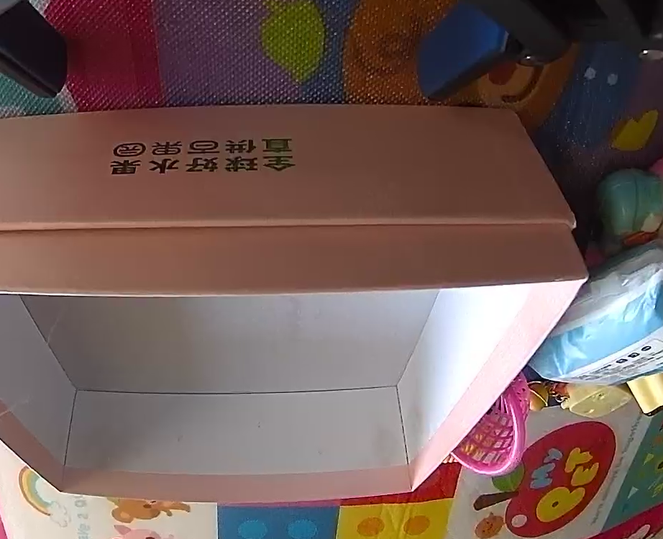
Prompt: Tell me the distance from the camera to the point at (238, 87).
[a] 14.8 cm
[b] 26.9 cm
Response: [a]

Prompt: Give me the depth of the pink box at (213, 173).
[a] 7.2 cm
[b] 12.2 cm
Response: [b]

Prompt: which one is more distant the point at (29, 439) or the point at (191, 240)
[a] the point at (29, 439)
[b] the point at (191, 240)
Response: [a]

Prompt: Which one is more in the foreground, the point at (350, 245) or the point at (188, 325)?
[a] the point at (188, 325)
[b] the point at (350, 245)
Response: [b]

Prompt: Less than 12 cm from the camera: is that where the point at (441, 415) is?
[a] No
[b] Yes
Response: [a]

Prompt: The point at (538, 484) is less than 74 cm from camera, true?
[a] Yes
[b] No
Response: [a]

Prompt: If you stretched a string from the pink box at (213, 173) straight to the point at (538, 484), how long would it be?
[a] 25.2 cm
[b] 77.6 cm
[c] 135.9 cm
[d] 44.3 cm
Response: [d]

